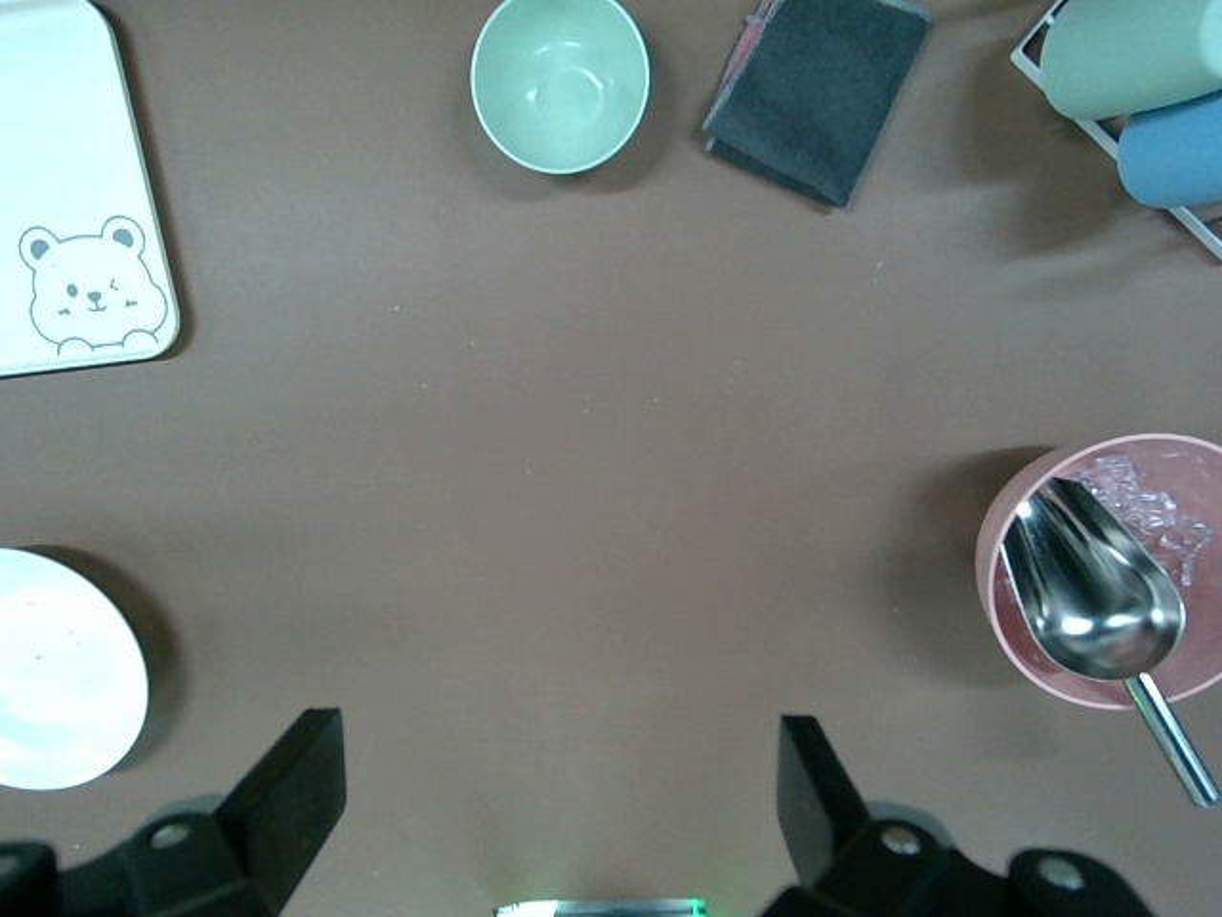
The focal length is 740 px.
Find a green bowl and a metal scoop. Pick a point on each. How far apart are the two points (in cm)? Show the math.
Green bowl: at (558, 65), depth ≈ 53.6 cm
Metal scoop: at (1100, 602), depth ≈ 52.8 cm
Difference across the image ≈ 55.3 cm
Depth difference = 53.6 - 52.8 = 0.8 cm
Distance = sqrt(difference across the image^2 + depth difference^2) = sqrt(55.3^2 + 0.8^2) = 55.3 cm
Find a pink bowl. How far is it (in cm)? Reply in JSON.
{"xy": [1180, 467], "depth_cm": 53.6}
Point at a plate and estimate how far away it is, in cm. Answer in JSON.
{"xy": [73, 677], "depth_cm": 65.3}
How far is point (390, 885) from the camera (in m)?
0.693
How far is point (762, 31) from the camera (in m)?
0.519
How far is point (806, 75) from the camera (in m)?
0.523
